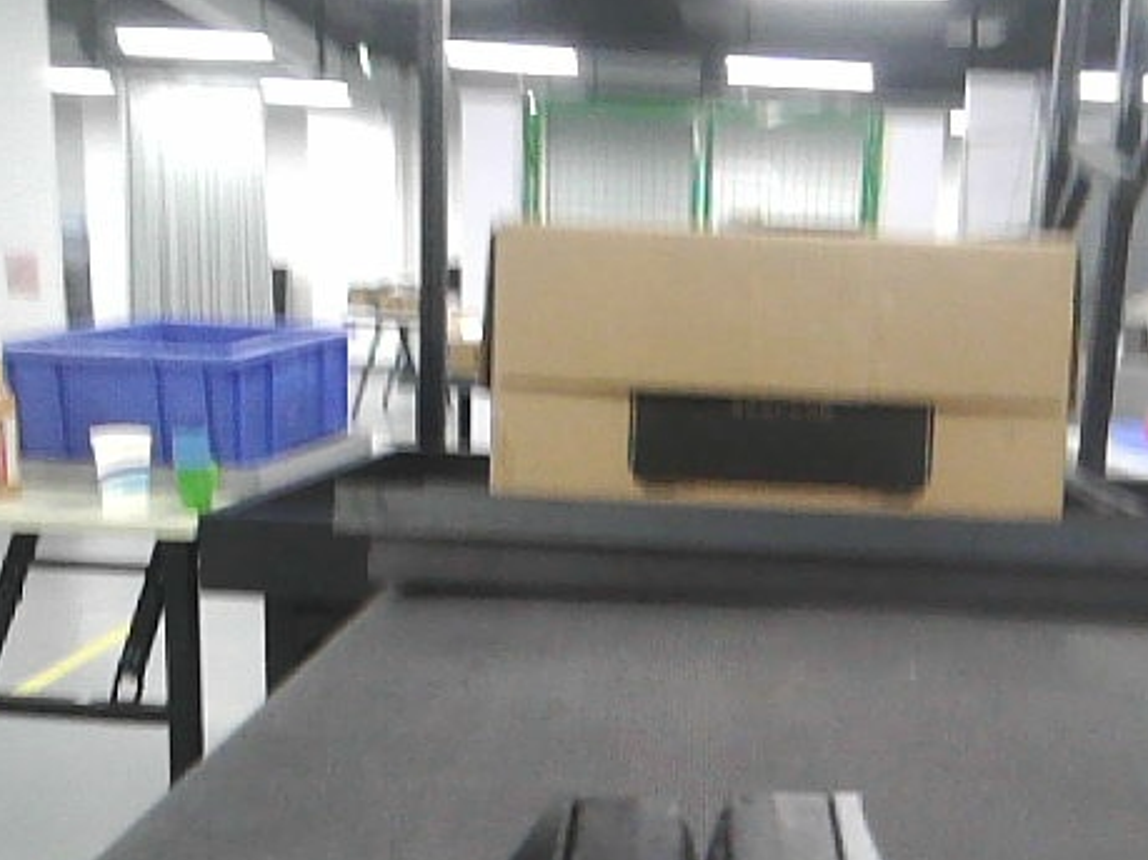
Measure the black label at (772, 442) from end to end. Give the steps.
Real size ≈ 23.9 cm
Endpoints: (630, 436), (928, 450)
Apparent size = sqrt((928 - 630)^2 + (450 - 436)^2) = 298 px
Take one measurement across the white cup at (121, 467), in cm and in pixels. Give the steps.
Real size ≈ 11.2 cm
Endpoints: (121, 423), (121, 516)
Apparent size = 516 - 423 = 93 px
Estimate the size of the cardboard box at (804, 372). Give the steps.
Real size ≈ 46.4 cm
Endpoints: (490, 365), (1068, 379)
Apparent size = sqrt((1068 - 490)^2 + (379 - 365)^2) = 578 px
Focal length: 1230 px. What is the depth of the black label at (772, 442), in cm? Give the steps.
Depth = focal length * real size / apparent size = 1230 * 23.9 / 298 = 98.6 cm
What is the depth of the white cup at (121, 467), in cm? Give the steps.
Depth = focal length * real size / apparent size = 1230 * 11.2 / 93 = 148.1 cm
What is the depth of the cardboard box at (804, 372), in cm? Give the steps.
Depth = focal length * real size / apparent size = 1230 * 46.4 / 578 = 98.7 cm
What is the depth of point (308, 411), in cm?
173.2
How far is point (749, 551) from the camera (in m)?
0.983
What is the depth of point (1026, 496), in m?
0.996
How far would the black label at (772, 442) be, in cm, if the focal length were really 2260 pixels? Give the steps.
Depth = focal length * real size / apparent size = 2260 * 23.9 / 298 = 181.3 cm
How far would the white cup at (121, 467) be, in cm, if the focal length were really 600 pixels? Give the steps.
Depth = focal length * real size / apparent size = 600 * 11.2 / 93 = 72.3 cm
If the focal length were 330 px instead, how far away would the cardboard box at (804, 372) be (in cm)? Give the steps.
Depth = focal length * real size / apparent size = 330 * 46.4 / 578 = 26.5 cm
